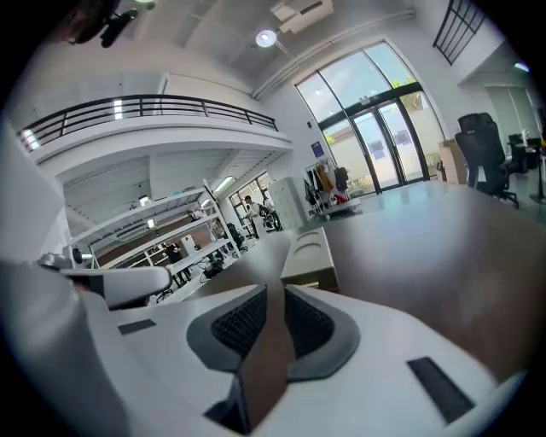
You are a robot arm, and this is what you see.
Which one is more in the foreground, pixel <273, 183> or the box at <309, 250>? box at <309, 250>
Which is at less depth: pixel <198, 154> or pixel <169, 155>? pixel <169, 155>
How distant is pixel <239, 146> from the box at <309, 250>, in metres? 2.88
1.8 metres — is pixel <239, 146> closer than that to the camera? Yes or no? No.
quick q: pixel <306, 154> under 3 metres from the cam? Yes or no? No.
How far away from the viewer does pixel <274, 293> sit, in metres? 0.34
